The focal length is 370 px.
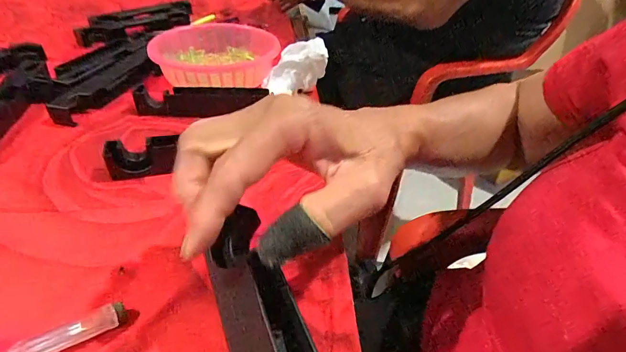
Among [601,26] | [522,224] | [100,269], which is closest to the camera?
[522,224]

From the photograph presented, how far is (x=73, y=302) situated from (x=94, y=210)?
8.7 cm

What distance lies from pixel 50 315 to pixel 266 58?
0.36m

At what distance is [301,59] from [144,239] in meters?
0.30

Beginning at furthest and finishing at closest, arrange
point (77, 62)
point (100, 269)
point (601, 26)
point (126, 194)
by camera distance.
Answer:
point (601, 26) → point (77, 62) → point (126, 194) → point (100, 269)

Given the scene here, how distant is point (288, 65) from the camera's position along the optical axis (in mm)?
477

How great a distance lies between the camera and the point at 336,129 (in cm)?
19.0

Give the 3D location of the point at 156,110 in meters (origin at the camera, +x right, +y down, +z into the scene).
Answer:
(-0.186, -0.078, 0.441)

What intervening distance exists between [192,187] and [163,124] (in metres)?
0.27

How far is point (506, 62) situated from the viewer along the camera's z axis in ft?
2.15

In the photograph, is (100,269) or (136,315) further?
(100,269)

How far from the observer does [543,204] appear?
213 mm

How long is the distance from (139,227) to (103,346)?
0.10 metres

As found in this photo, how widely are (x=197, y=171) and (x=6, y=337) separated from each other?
0.17 m

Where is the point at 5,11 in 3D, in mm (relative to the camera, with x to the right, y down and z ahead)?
(-594, -317, 720)

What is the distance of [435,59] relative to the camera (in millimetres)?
662

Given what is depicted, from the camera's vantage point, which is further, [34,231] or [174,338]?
[34,231]

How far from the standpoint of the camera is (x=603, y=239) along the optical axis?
16.1cm

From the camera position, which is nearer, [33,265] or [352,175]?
[352,175]

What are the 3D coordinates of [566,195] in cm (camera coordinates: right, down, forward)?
(13.4, 1.0, 19.7)

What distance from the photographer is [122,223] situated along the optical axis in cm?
29.9

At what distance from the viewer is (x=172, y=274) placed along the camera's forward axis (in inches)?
10.46

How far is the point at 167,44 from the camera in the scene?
1.792 ft
